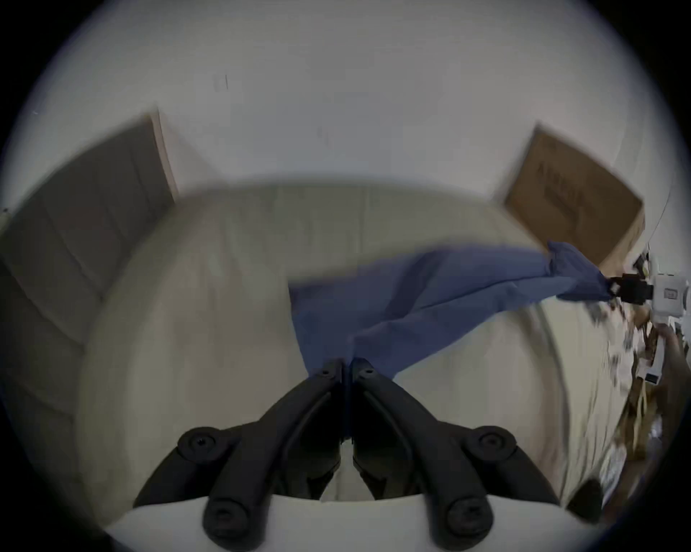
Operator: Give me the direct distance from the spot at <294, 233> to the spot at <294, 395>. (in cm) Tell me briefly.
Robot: About 43.4 centimetres.
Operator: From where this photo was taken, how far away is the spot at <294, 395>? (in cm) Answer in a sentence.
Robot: I'd estimate 7.6 centimetres.
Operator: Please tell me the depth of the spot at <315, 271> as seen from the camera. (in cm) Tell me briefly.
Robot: 39.0 centimetres from the camera.
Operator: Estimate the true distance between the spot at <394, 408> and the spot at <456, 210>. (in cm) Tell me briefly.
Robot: Approximately 83.4 centimetres.
